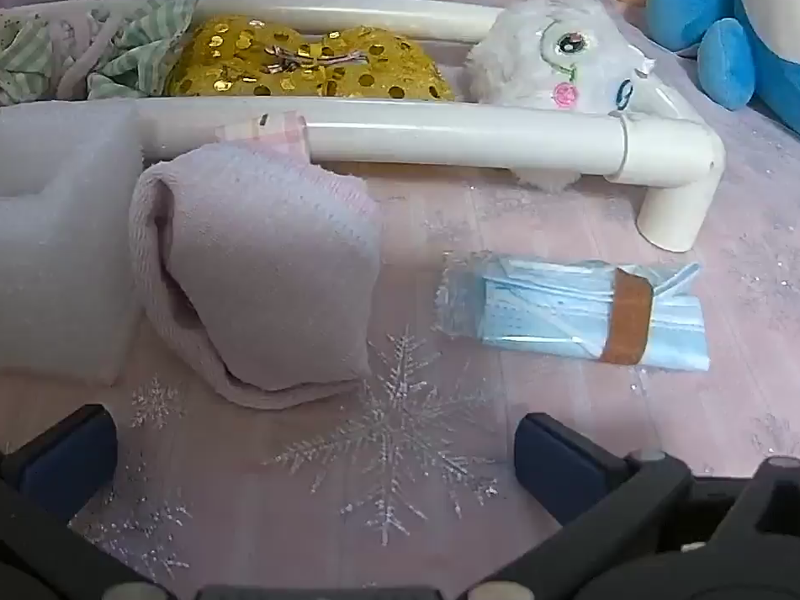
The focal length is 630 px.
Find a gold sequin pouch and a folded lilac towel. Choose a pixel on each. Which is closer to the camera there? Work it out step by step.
Gold sequin pouch: pixel (311, 65), depth ≈ 23.1 cm
Folded lilac towel: pixel (261, 279), depth ≈ 14.2 cm
Compare the depths: 14.2 < 23.1
Closer to the camera: folded lilac towel
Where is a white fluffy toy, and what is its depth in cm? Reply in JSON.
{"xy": [564, 56], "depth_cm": 21.8}
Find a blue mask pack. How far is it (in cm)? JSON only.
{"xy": [572, 309], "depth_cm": 17.3}
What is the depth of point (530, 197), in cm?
22.9
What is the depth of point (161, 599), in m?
0.057
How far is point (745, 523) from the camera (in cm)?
6.2
